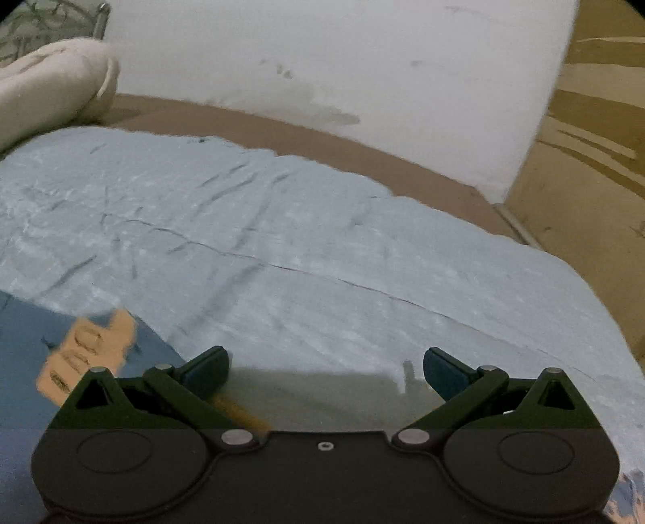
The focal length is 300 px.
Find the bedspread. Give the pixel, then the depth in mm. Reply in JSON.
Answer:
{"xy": [323, 250], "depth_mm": 268}

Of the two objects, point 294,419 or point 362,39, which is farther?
point 362,39

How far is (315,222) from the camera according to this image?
0.994 feet

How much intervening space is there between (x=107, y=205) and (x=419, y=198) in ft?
2.238

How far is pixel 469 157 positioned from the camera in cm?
109.9

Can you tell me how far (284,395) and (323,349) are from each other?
43 mm

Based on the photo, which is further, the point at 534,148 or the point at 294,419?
the point at 534,148

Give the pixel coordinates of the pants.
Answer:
(61, 355)

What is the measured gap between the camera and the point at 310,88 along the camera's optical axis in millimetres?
1053

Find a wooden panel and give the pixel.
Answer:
[585, 141]

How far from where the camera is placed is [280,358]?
168mm

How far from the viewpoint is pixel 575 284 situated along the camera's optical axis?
0.400m

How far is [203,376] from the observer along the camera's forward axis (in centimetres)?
10.5

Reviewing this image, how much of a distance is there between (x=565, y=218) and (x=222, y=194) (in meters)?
0.981

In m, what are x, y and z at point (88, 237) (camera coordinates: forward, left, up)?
(0.197, 0.203, 0.034)

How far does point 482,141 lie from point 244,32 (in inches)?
43.81

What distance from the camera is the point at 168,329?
0.523ft

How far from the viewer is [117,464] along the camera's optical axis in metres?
0.038

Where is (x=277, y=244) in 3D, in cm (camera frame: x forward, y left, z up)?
(26.0, 4.3, 2.9)

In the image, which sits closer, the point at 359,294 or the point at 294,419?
the point at 294,419
